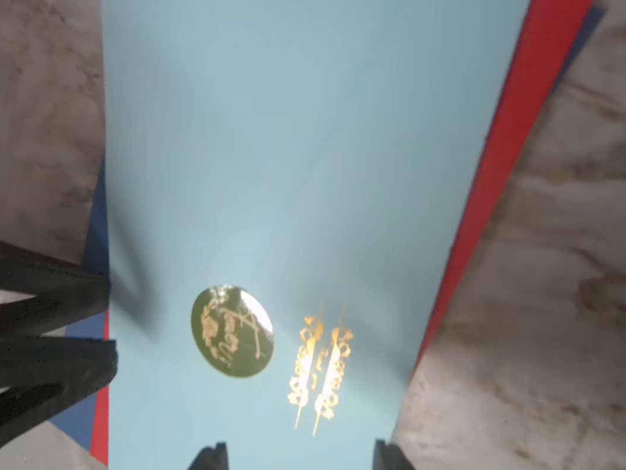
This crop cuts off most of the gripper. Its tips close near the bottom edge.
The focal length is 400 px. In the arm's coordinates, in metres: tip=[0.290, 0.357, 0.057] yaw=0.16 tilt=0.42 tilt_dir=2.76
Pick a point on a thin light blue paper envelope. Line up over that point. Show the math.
Thin light blue paper envelope: pixel (311, 22)
Spot straight below the gripper: (341, 386)
Error right in the picture ≈ -0.010 m
Error up in the picture ≈ 0.097 m
Picture right, in the arm's axes = (cos(yaw), sin(yaw)) = (cos(0.16), sin(0.16)) = (0.987, 0.159)
Picture up, in the arm's axes = (-sin(yaw), cos(yaw)) = (-0.159, 0.987)
Move = error right × picture right + error up × picture up = -0.010 × (0.987, 0.159) + 0.097 × (-0.159, 0.987) = (-0.025, 0.094) m
Goal = tip + move = (0.290, 0.357) + (-0.025, 0.094) = (0.265, 0.451) m
Distance to move = √((-0.025)² + 0.094²) = 0.097 m
Lined up to begin with (within 0.02 m)? 0.097 ≥ 0.02, so no
